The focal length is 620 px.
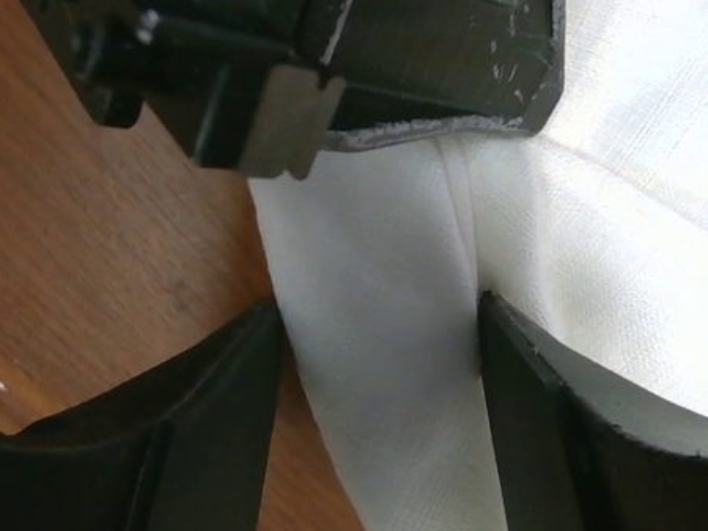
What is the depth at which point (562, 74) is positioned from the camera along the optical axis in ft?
0.393

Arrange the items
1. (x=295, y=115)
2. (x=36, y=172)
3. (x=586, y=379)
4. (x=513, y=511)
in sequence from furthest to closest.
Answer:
(x=36, y=172)
(x=513, y=511)
(x=586, y=379)
(x=295, y=115)

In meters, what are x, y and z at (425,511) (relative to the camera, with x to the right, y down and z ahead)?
(0.018, 0.062, 0.159)

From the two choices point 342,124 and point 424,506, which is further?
point 424,506

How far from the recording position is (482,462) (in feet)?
0.512

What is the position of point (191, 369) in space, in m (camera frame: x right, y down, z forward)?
(-0.026, 0.016, 0.099)

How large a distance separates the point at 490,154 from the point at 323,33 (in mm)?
82

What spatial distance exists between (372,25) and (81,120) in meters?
0.087

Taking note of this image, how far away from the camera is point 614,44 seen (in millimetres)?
130

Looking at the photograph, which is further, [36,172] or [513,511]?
[36,172]

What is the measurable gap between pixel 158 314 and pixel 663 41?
5.23 inches

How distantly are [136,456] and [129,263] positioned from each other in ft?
0.294

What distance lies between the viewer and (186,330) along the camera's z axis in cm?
15.5

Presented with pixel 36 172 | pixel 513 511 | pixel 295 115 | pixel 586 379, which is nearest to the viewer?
pixel 295 115

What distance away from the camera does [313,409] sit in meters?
0.158

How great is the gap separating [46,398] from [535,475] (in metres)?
0.124

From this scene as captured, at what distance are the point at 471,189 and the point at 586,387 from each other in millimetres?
60

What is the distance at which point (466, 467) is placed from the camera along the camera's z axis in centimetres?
15.6

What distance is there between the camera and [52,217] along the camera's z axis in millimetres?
145

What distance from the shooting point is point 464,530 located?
0.161m

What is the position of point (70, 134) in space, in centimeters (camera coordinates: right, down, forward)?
(-6.3, -2.9, 13.9)

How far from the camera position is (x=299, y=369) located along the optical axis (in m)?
0.155

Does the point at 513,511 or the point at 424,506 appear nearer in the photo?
the point at 513,511
